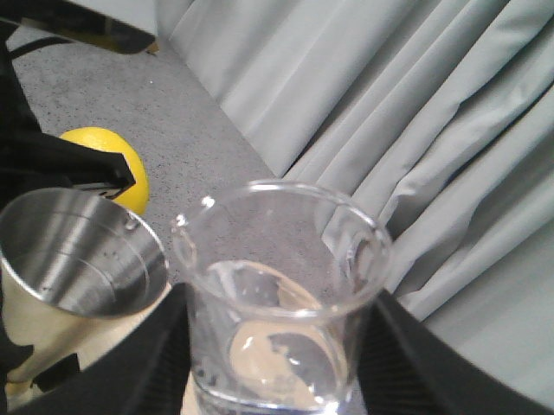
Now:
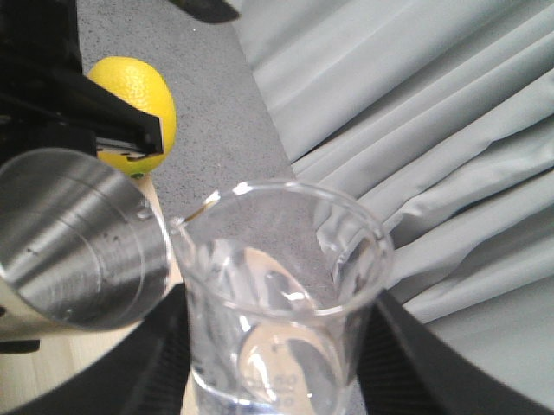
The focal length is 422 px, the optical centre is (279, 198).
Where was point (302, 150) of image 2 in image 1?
[286, 163]
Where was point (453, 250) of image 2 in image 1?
[455, 217]
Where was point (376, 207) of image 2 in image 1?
[370, 198]
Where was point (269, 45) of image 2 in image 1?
[228, 74]
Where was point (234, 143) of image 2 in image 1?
[217, 177]
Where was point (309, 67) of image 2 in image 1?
[270, 83]
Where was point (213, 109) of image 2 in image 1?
[188, 150]
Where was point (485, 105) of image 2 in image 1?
[444, 71]
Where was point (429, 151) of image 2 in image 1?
[405, 129]
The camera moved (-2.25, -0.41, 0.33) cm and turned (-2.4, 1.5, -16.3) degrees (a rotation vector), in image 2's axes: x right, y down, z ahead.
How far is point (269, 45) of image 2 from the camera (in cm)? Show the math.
Same point in image 1: (228, 74)
Lens distortion: small
Without the rotation = (228, 74) rotated by (2.4, -1.5, 16.3) degrees = (256, 43)
Disparity in x = 256 − 269 = -13 px
Pixels from centre = 256 − 279 = -23 px
Depth = (focal length × move right − pixels from centre × move ahead) / disparity = (422 × (-2.25) − (-23) × 0.33) / (-13) = (-949.5 − (-7.59)) / (-13) = -941.91 / (-13) = 72.5 cm
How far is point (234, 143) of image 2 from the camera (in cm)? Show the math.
Same point in image 1: (217, 177)
Lens distortion: small
Without the rotation = (217, 177) rotated by (2.4, -1.5, 16.3) degrees = (217, 141)
Disparity in x = 217 − 234 = -17 px
Pixels from centre = 217 − 279 = -62 px
Depth = (focal length × move right − pixels from centre × move ahead) / disparity = (422 × (-2.25) − (-62) × 0.33) / (-17) = (-949.5 − (-20.46)) / (-17) = -929.04 / (-17) = 54.6 cm
